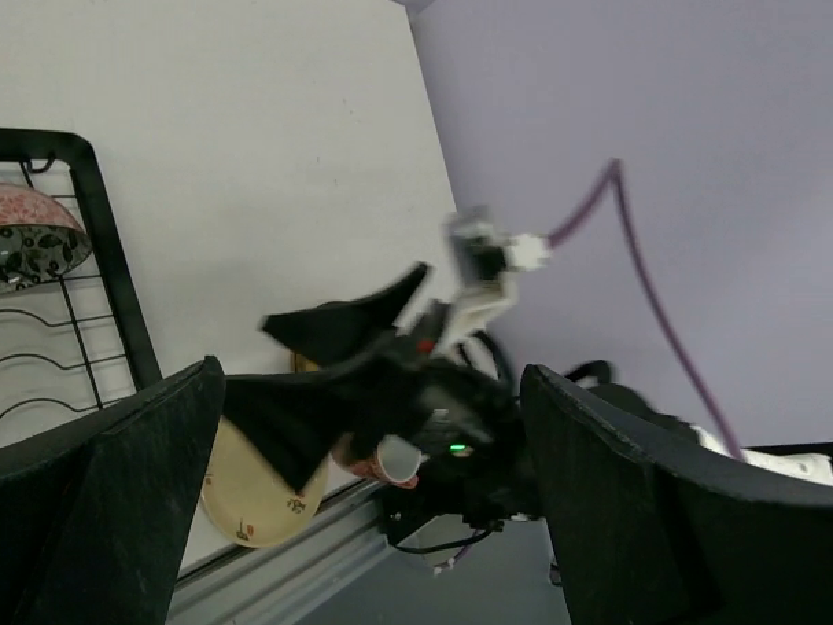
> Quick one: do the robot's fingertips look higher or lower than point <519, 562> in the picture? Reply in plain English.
In the picture, the robot's fingertips appear higher than point <519, 562>.
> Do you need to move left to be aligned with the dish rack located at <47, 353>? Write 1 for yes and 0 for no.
1
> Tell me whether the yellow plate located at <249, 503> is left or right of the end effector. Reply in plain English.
Compared with the jaws, the yellow plate located at <249, 503> is off to the left.
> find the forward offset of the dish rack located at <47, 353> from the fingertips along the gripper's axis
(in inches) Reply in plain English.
Ignoring sideways offset, the dish rack located at <47, 353> is ahead of the fingertips along the approach axis by 6.4 in.
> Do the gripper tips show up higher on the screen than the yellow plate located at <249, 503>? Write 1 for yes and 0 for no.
1.
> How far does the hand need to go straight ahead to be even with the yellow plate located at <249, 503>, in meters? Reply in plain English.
Moving straight along its axis, the tool tip reaches the level of the yellow plate located at <249, 503> after 0.106 m.
